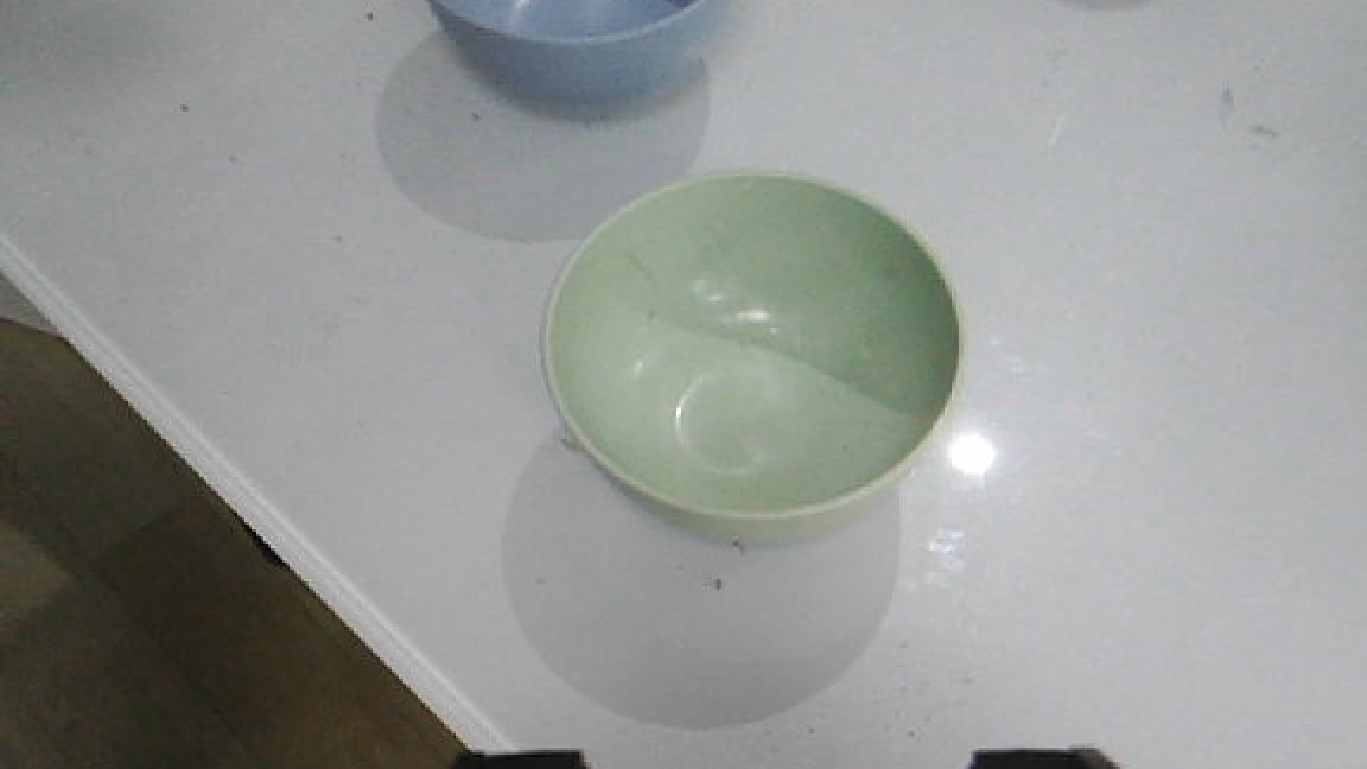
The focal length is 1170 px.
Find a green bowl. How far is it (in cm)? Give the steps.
Pixel: (751, 333)
Endpoints: (588, 240), (912, 455)
Size in pixels = √((912 - 588)² + (455 - 240)²) = 389 px
Physical size ≈ 12.5 cm
Depth = focal length · physical size / size in pixels = 1170 · 12.5 / 389 = 37.6 cm
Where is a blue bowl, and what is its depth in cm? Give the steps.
Pixel: (547, 41)
Endpoints: (456, 42), (703, 42)
Size in pixels = 703 - 456 = 247 px
Physical size ≈ 9.5 cm
Depth = focal length · physical size / size in pixels = 1170 · 9.5 / 247 = 45.0 cm
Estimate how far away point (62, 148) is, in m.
0.474
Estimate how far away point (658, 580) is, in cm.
39.2
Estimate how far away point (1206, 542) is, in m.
0.405
